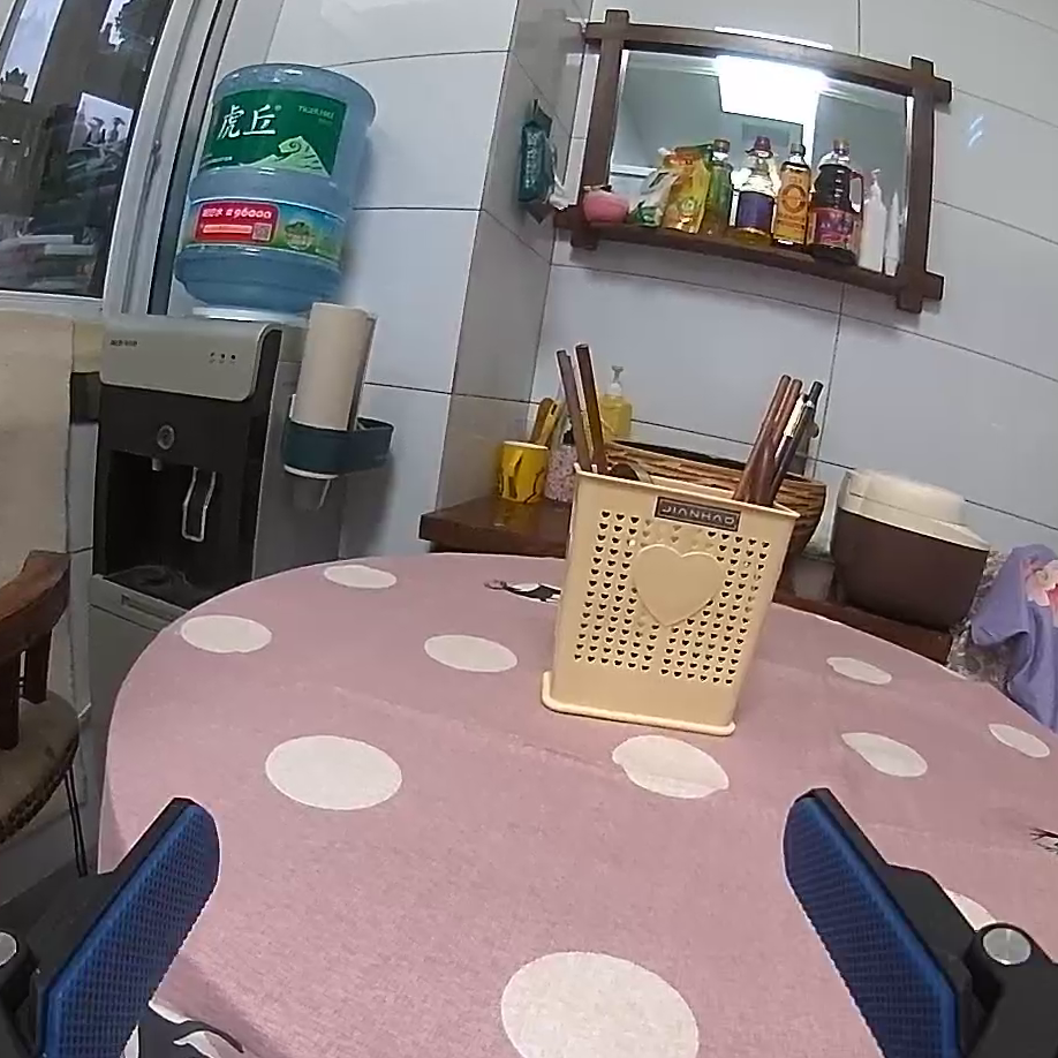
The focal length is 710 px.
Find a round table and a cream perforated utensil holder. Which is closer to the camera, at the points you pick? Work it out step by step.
Round table: pixel (500, 863), depth ≈ 29.3 cm
Cream perforated utensil holder: pixel (667, 604), depth ≈ 42.7 cm
Depths: 29.3 < 42.7
Closer: round table
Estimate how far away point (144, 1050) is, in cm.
20.4
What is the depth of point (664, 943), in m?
0.253
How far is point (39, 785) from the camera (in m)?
0.456
